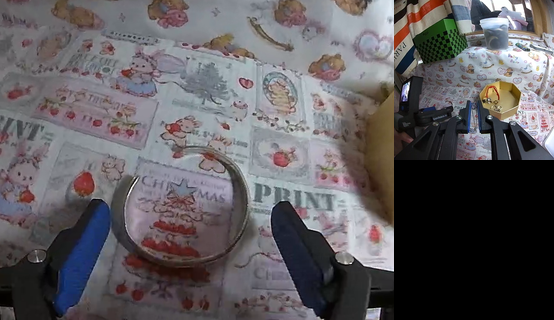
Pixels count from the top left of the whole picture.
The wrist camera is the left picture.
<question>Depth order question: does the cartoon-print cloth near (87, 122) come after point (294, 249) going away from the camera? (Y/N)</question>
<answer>Y</answer>
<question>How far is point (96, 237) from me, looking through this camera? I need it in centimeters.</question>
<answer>about 9.7 centimeters</answer>
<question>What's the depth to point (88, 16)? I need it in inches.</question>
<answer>about 6.6 inches</answer>
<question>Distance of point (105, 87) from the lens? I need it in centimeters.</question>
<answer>about 15.1 centimeters</answer>
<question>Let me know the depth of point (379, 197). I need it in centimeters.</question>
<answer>about 15.1 centimeters</answer>
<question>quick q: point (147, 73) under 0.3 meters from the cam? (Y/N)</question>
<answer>Y</answer>
